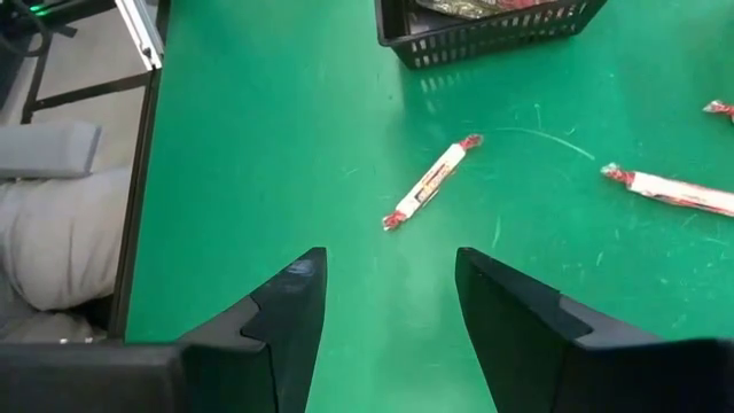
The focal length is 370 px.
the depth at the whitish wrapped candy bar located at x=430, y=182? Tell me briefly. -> That's 26.8 cm.
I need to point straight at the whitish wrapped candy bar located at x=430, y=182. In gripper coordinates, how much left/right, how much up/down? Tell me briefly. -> It's 3.5 cm to the right and 2.2 cm down.
